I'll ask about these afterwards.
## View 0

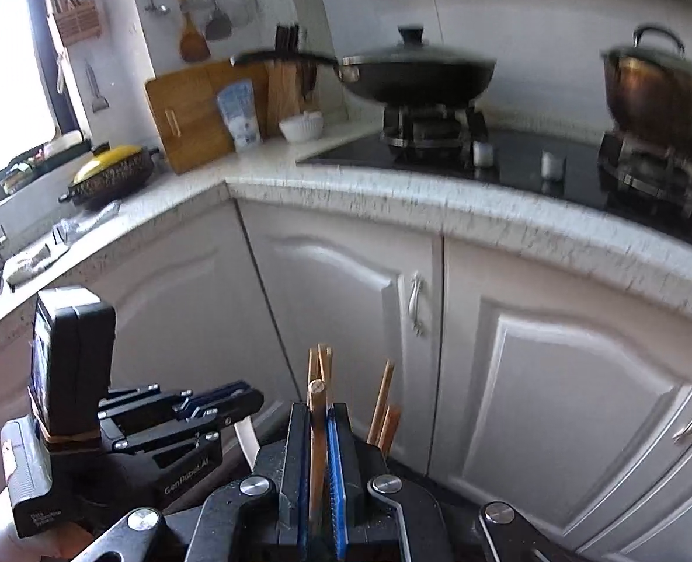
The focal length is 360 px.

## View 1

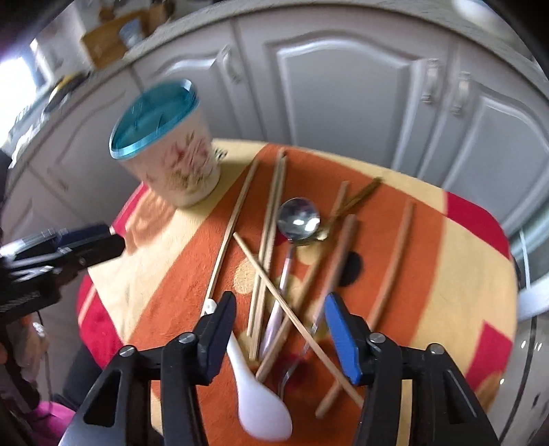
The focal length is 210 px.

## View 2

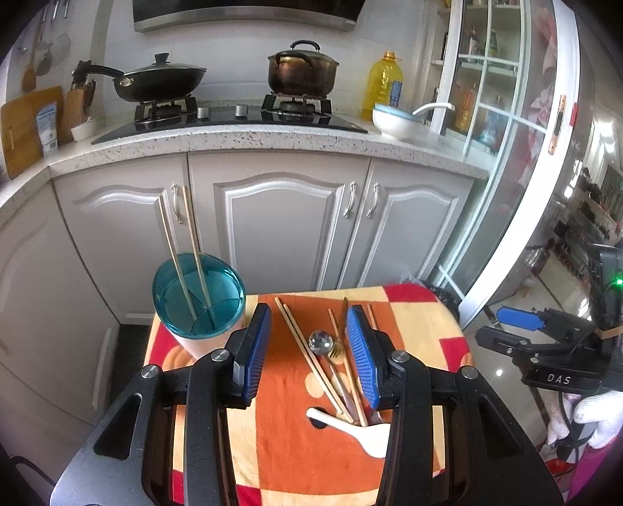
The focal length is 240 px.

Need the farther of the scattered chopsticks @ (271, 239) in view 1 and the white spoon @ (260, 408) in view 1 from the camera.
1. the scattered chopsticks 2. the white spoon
1
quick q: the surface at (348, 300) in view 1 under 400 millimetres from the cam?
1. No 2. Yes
2
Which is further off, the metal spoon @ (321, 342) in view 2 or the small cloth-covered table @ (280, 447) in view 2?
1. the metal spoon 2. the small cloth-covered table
1
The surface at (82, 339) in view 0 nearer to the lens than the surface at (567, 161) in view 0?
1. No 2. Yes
2
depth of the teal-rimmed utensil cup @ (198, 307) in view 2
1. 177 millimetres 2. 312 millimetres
2
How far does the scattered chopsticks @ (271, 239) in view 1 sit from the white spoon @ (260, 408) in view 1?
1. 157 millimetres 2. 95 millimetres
1
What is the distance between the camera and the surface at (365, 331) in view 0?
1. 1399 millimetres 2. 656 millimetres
2
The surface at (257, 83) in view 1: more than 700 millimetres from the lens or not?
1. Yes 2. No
2
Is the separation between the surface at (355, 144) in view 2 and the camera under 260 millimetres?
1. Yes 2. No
2
